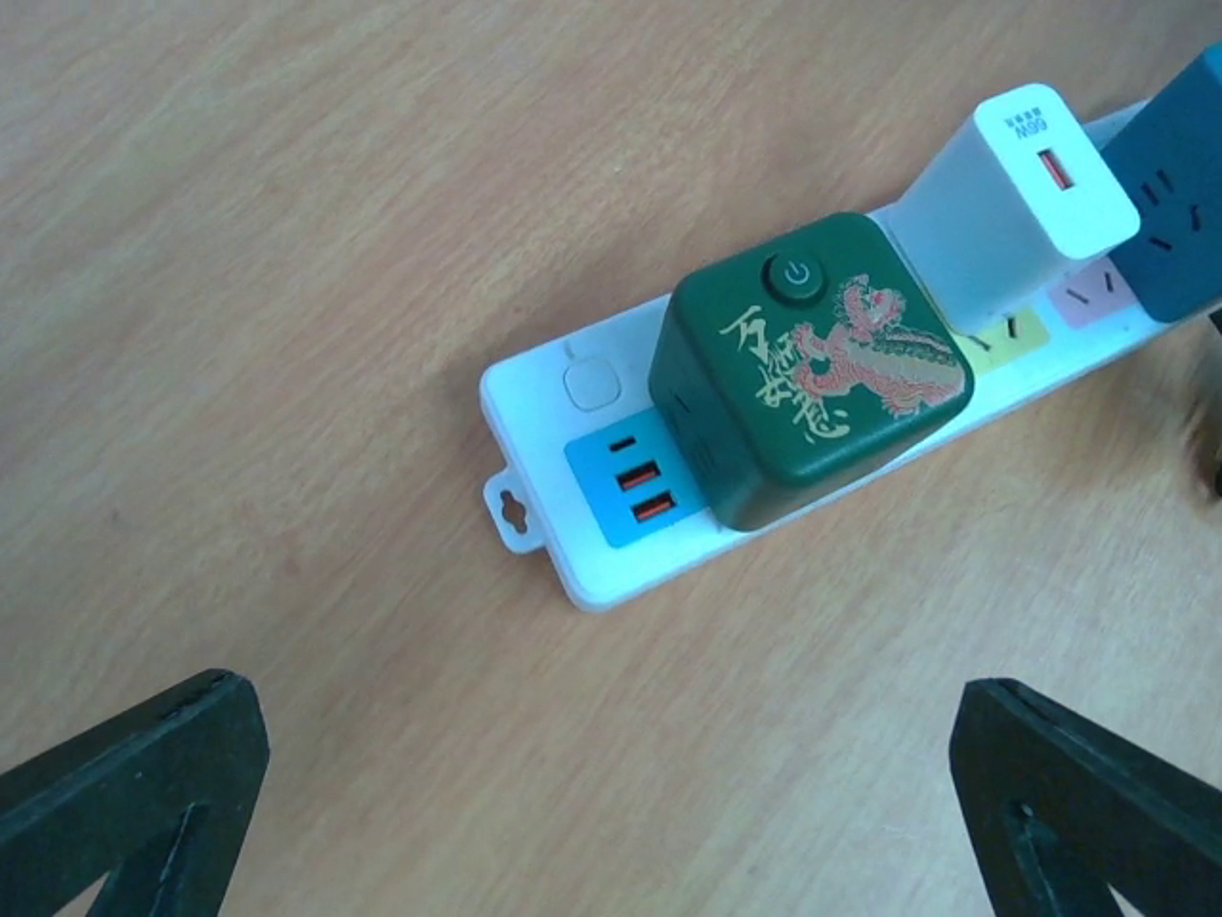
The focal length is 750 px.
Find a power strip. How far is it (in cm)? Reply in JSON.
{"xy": [1083, 323], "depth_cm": 24.2}
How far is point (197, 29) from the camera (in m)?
0.288
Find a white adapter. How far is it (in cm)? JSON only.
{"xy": [1020, 195], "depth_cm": 19.3}
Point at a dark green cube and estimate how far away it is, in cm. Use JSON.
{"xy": [808, 362], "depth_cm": 16.6}
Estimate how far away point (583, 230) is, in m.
0.274
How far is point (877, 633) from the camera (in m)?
0.238
